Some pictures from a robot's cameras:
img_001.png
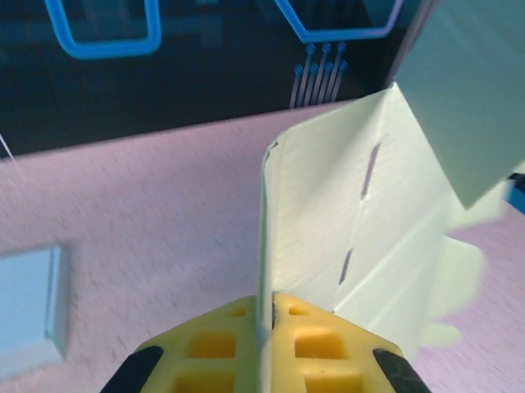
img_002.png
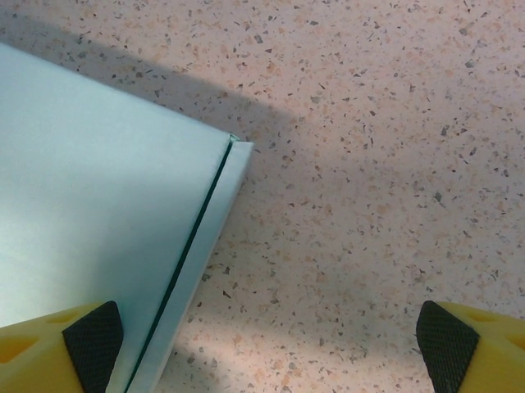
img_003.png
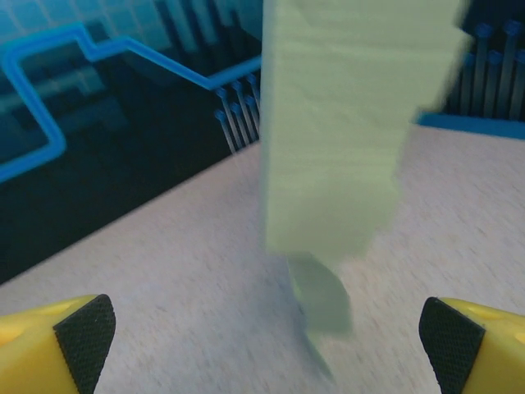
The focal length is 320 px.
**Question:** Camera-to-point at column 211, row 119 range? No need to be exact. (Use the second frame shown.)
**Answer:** 6 inches.

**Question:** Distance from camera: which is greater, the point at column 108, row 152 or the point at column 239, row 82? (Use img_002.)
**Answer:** The more distant is the point at column 239, row 82.

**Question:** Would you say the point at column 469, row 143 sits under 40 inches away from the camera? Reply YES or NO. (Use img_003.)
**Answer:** YES

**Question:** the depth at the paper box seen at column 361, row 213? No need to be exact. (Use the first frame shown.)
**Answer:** Maybe 5 inches.

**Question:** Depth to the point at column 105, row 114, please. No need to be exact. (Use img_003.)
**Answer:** It's roughly 20 inches from the lens.

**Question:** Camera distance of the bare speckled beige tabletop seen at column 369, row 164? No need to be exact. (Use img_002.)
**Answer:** Roughly 6 inches from the viewpoint.

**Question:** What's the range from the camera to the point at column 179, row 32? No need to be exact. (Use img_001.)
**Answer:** I'd say 19 inches.

